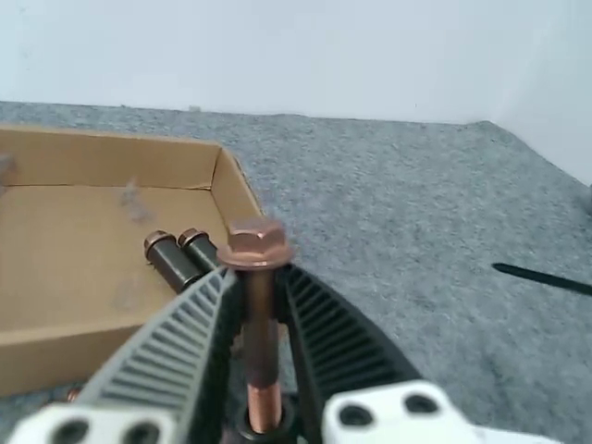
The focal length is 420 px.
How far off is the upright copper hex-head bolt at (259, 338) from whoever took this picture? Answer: Approximately 12.4 cm
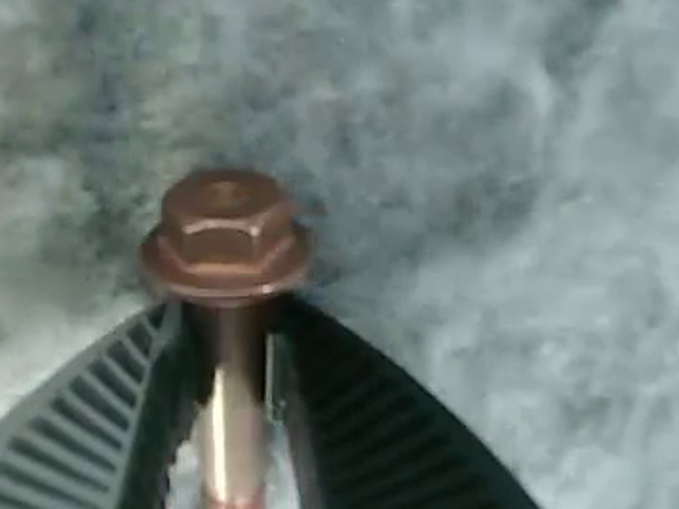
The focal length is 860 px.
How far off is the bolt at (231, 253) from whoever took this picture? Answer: Approximately 10.2 cm
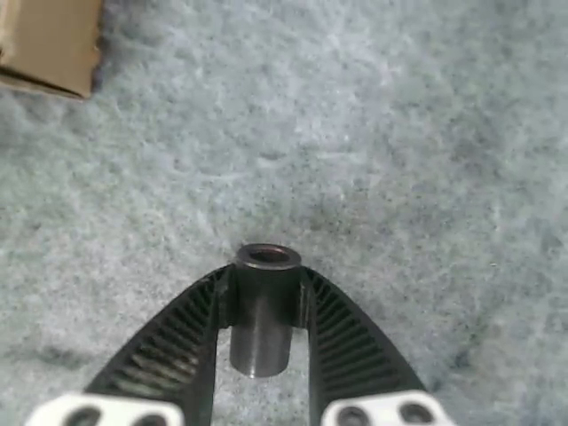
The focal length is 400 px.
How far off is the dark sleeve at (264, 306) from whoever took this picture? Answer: Approximately 11.2 cm
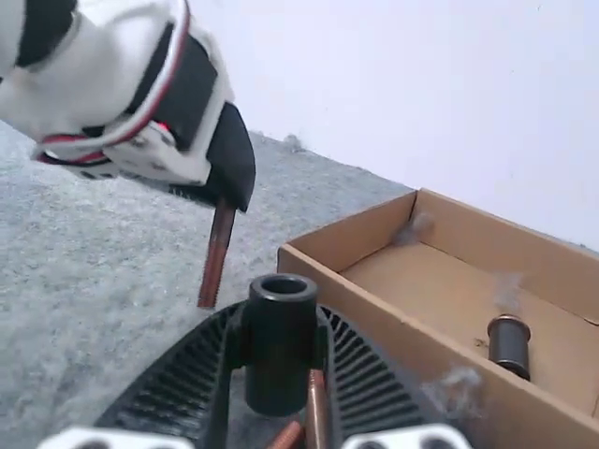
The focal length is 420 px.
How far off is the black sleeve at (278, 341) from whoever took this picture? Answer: Approximately 11.3 cm
